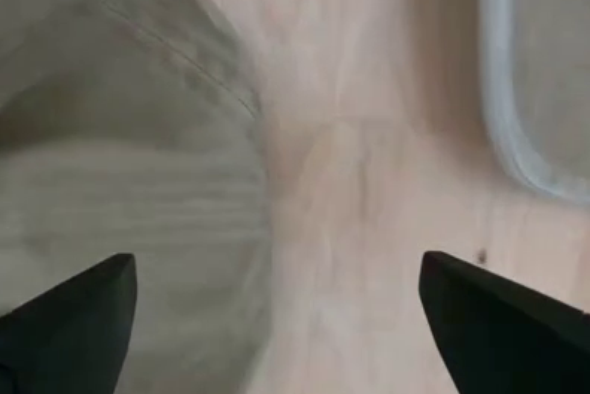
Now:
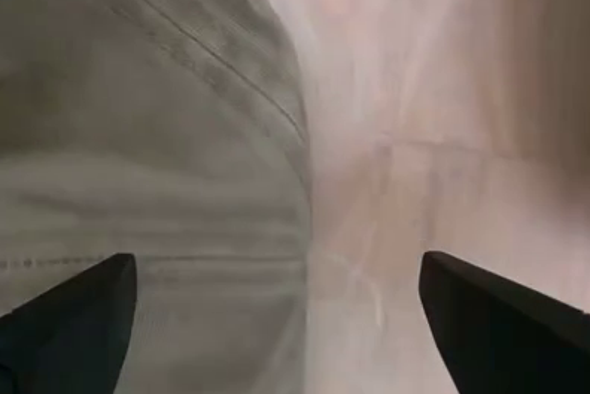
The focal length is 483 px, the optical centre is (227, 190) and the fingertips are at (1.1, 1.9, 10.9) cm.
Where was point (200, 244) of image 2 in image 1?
[187, 199]
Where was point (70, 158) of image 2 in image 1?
[87, 142]
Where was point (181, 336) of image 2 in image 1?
[175, 269]
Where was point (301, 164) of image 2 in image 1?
[257, 139]
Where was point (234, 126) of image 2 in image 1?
[206, 112]
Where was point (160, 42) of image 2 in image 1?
[151, 54]
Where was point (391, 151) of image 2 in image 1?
[330, 125]
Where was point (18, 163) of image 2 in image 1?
[55, 147]
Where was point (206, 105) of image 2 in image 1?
[185, 98]
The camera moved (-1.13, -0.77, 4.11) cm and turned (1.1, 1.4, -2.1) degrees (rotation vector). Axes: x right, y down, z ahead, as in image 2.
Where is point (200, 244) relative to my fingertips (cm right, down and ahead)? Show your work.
Same point in image 1: (187, 199)
Lens distortion: small
Corrected for the turn = (187, 199) rotated by (-1.1, -1.4, 2.1) degrees = (175, 207)
Shift in y = 207 - 244 = -37 px
Pixels from centre = 207 - 190 = 17 px
Depth = (focal length × move down - pixels from centre × move ahead) / shift = (483 × (-0.77) - 17 × 4.11) / (-37) = (-371.91 - 69.87) / (-37) = -441.78 / (-37) = 11.9 cm
Right of the camera = (x - centre x) × depth / focal length = (200 - 227) × 11.9 / 483 = -0.7 cm
Down from the camera = (y - centre y) × depth / focal length = (244 - 190) × 11.9 / 483 = 1.3 cm
Offset = (right, down, depth) - fingertips = (-0.7, 1.3, 11.9) - (1.1, 1.9, 10.9) = (-1.8, -0.6, 1.0) cm
Would closing now pinch that exact spot? maybe
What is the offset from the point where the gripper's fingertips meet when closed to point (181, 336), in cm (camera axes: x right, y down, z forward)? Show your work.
Same point in image 1: (175, 269)
Lens distortion: small
Corrected for the turn = (175, 269) rotated by (-1.1, -1.4, 2.1) degrees = (160, 277)
Shift in y = 277 - 336 = -59 px
Pixels from centre = 277 - 190 = 87 px
Depth = (focal length × move down - pixels from centre × move ahead) / shift = (483 × (-0.77) - 87 × 4.11) / (-59) = (-371.91 - 357.57) / (-59) = -729.48 / (-59) = 12.4 cm
Right of the camera = (x - centre x) × depth / focal length = (181 - 227) × 12.4 / 483 = -1.2 cm
Down from the camera = (y - centre y) × depth / focal length = (336 - 190) × 12.4 / 483 = 3.7 cm
Offset = (right, down, depth) - fingertips = (-1.2, 3.7, 12.4) - (1.1, 1.9, 10.9) = (-2.3, 1.8, 1.5) cm
Would closing now pinch that exact spot? no
